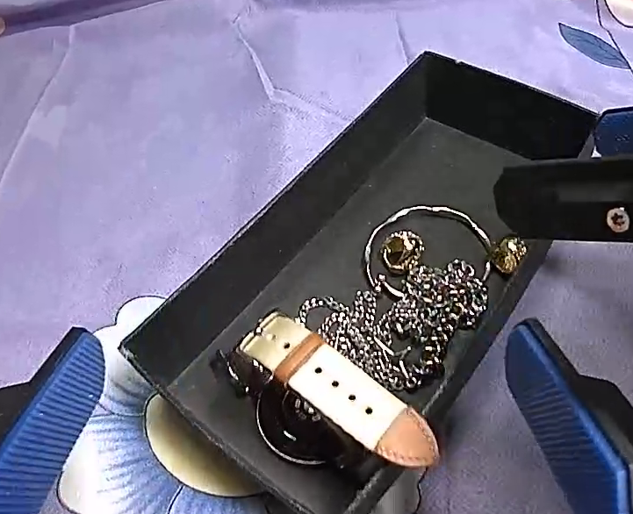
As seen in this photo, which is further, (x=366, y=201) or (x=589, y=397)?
(x=366, y=201)

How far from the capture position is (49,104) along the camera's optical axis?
0.323m

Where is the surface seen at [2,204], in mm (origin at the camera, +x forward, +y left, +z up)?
(272, 181, 25)

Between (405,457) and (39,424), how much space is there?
9.0 centimetres

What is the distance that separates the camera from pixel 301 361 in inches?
5.76

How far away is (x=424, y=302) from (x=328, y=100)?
13.9 cm

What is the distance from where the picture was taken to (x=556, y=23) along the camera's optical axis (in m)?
0.316

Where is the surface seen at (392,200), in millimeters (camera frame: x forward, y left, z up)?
(250, -35, 26)

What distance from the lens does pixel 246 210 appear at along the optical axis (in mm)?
259

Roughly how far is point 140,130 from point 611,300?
10.44 inches

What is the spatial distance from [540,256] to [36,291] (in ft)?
0.747

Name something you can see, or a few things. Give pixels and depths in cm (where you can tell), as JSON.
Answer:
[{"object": "gold charm", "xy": [508, 253]}, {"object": "silver chain", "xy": [395, 315]}, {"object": "thin hoop", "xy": [445, 211]}, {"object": "black tray", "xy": [395, 131], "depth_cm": 25.7}, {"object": "watch", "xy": [341, 377], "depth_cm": 14.5}]

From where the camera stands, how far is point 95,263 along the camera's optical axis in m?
0.246

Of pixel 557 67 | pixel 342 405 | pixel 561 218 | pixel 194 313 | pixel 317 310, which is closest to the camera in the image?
pixel 561 218

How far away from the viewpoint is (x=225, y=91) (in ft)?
1.021

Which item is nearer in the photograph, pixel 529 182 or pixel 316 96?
pixel 529 182

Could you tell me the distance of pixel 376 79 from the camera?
11.90 inches

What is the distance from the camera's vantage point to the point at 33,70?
349mm
